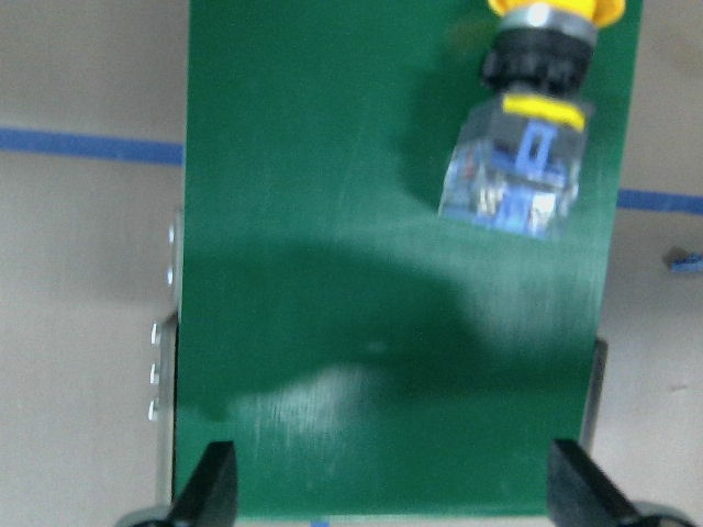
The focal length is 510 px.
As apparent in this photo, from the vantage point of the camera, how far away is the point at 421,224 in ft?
0.575

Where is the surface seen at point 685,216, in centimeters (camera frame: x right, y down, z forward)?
(17.6, -2.5, 27.0)

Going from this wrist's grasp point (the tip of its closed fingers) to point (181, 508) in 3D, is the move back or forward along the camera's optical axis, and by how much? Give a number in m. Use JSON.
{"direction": "back", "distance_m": 0.050}

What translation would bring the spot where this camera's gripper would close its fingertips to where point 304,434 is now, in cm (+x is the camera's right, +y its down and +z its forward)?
(-3.0, 0.3, 2.0)

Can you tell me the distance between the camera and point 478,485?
0.194 meters

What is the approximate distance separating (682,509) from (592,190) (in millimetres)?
235

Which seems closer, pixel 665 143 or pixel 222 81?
pixel 222 81

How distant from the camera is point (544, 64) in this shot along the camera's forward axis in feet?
0.497

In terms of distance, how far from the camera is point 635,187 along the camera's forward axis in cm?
26.4

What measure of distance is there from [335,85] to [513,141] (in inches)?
2.33

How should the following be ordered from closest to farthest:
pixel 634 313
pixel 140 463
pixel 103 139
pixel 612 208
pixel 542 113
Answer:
pixel 542 113 < pixel 612 208 < pixel 103 139 < pixel 140 463 < pixel 634 313

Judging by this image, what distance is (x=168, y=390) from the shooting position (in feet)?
0.568

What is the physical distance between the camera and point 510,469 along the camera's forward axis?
0.194 m

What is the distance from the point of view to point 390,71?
166 mm

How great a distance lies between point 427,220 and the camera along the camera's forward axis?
175 mm

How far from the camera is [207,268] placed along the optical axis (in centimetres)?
16.7

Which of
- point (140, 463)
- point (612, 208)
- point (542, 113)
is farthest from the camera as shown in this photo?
point (140, 463)

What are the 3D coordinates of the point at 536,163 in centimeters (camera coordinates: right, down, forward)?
(5.5, -3.1, 15.6)

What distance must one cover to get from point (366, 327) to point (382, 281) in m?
0.017

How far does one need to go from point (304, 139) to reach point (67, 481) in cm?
20.7

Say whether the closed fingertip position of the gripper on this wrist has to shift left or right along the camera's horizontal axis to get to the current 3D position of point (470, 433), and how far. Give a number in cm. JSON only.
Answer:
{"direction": "right", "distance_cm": 3.1}

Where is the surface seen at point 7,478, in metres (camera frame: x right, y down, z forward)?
(-0.167, 0.103, 0.241)

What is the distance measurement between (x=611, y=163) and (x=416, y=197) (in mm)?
71

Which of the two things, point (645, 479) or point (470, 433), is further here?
point (645, 479)

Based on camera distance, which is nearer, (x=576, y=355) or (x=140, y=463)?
(x=576, y=355)

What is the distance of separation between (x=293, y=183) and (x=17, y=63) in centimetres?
14.6

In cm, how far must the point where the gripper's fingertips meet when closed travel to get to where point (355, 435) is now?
2.7
